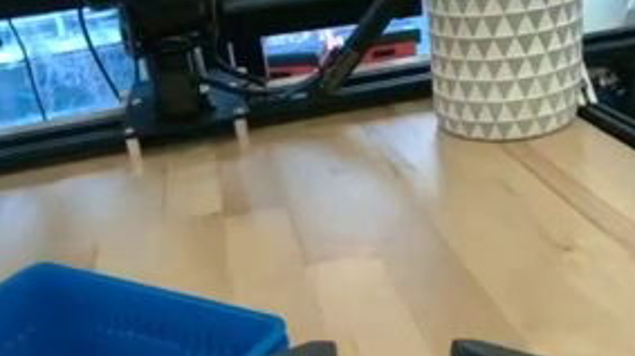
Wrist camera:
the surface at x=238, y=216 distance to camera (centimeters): 52.4
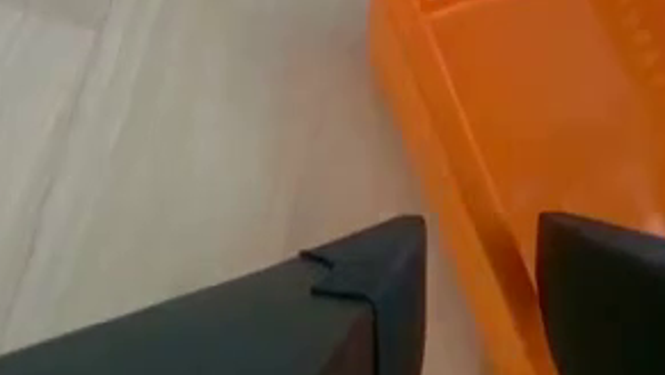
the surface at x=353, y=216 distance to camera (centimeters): 16.3
